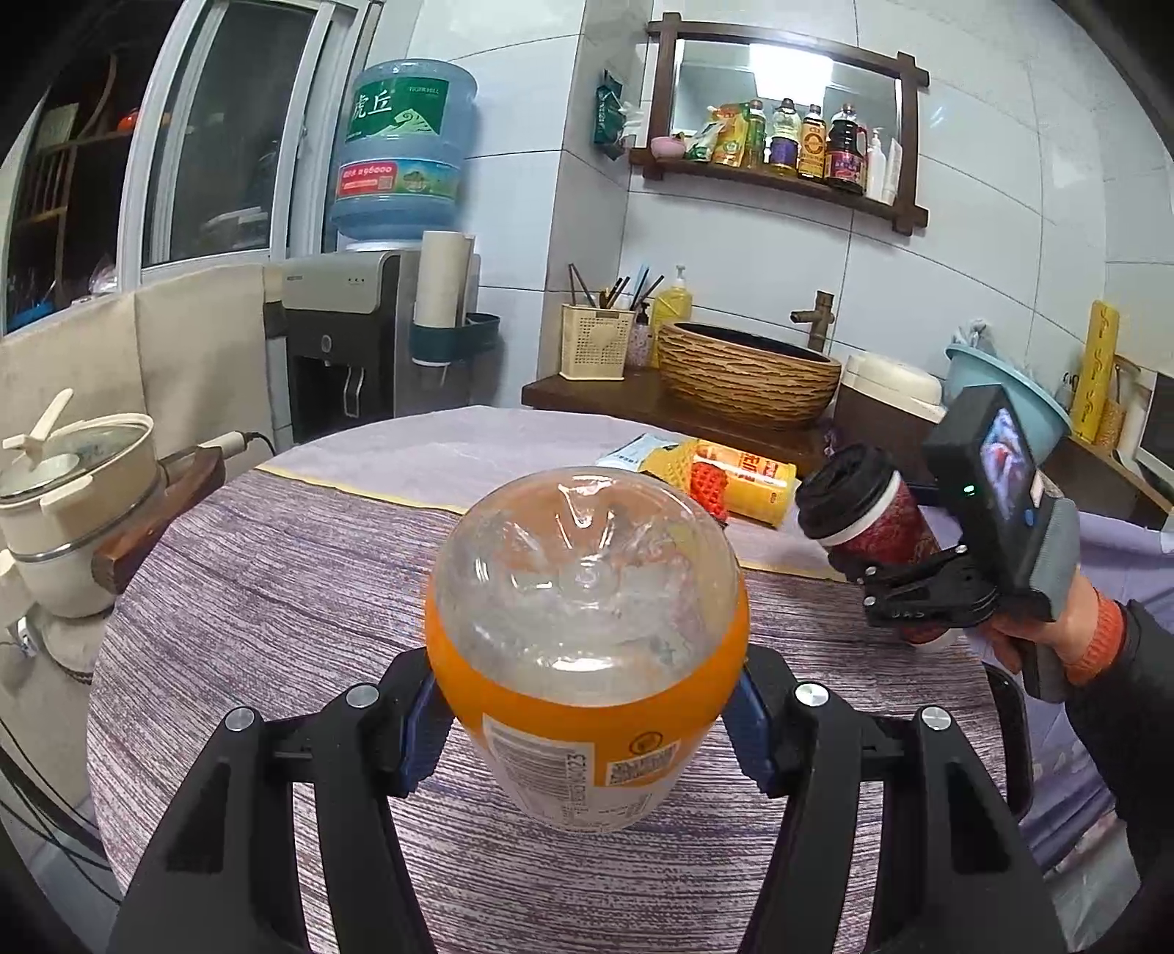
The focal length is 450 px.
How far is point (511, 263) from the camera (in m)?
0.821
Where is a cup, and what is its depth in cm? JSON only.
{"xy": [872, 514], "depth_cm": 25.3}
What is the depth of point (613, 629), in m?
0.063
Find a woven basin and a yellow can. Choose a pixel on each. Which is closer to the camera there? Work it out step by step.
Woven basin: pixel (748, 366), depth: about 70.6 cm
Yellow can: pixel (756, 478), depth: about 43.7 cm
Compare the depths: 43.7 < 70.6
Answer: yellow can
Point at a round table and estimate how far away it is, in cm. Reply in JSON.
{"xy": [293, 573], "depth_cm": 29.2}
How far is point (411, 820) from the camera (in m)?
0.160
